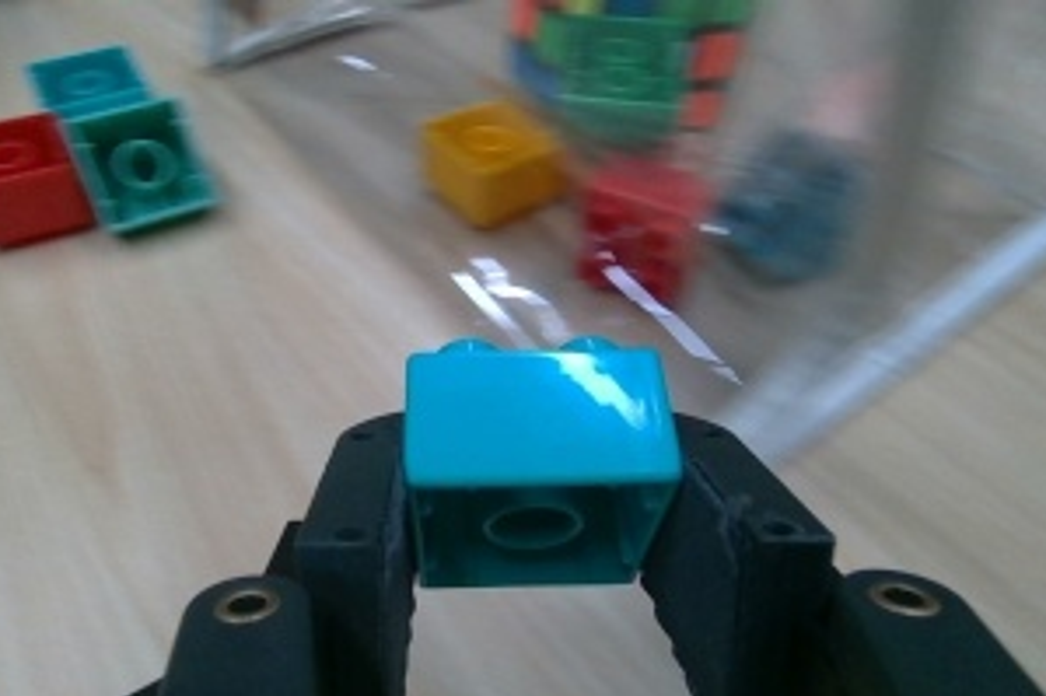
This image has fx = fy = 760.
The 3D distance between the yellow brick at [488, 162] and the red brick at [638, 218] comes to 5cm.
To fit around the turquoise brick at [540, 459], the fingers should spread 3cm.
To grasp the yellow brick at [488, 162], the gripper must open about 4cm.
